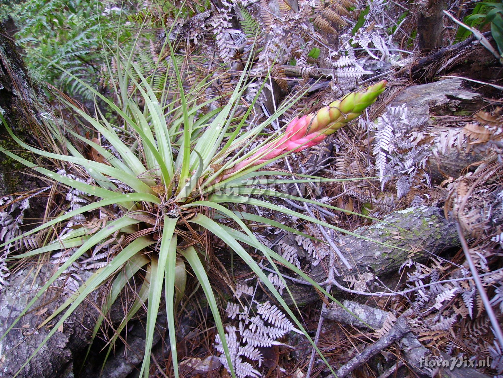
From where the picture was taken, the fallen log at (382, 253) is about 76.1cm away.
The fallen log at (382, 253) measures 11.9cm across.
